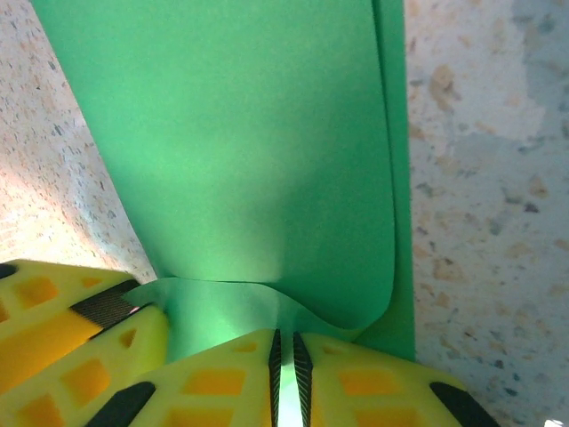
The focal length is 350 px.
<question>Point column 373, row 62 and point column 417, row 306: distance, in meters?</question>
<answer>It's about 0.044 m.</answer>
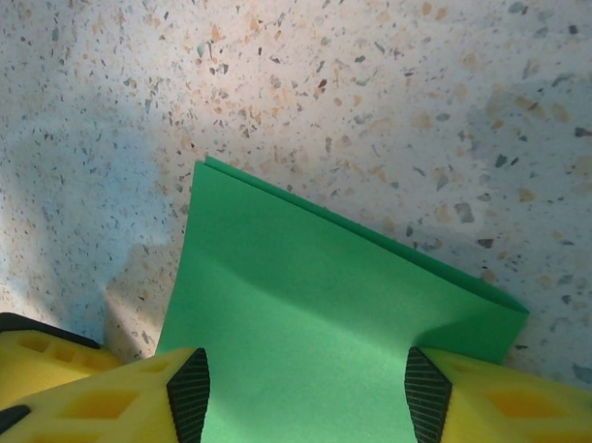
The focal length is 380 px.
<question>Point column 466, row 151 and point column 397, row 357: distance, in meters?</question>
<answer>It's about 0.051 m.</answer>
